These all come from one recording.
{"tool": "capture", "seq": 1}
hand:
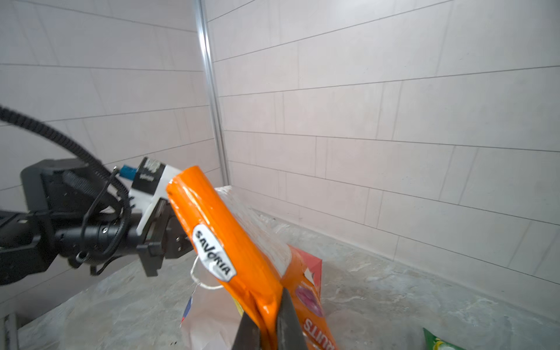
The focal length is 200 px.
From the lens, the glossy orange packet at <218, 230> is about 0.079 m away.
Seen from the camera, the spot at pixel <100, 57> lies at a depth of 0.564 m.
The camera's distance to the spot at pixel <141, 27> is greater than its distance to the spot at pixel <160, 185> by 0.368 m.
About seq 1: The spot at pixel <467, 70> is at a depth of 0.380 m.
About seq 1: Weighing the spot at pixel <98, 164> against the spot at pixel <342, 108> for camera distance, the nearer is the spot at pixel <98, 164>.
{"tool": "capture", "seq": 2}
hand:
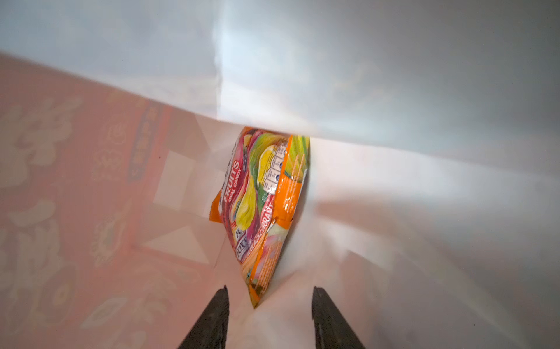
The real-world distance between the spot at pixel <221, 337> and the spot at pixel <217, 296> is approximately 0.015 m.
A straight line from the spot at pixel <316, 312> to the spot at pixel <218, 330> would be 0.040 m long.
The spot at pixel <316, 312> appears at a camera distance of 0.082 m.
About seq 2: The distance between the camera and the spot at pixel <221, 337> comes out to 0.078 m.
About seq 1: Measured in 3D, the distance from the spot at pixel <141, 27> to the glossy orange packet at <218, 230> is 0.822 m.
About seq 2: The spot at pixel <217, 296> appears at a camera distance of 0.088 m.
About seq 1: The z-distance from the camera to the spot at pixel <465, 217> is 0.458 m.
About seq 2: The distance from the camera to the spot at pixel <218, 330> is 0.074 m.
